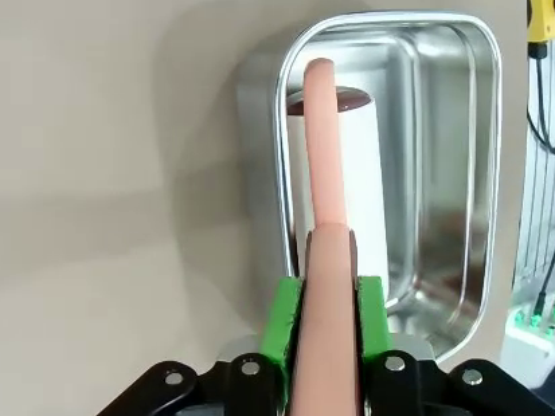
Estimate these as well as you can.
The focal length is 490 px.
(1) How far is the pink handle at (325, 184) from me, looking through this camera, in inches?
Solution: about 6in
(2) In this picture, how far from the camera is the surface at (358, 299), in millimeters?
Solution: about 137mm
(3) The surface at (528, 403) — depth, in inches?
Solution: about 3in
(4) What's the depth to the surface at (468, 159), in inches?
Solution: about 10in
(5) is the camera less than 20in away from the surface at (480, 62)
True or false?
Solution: true
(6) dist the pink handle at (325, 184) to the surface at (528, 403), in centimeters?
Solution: about 10cm
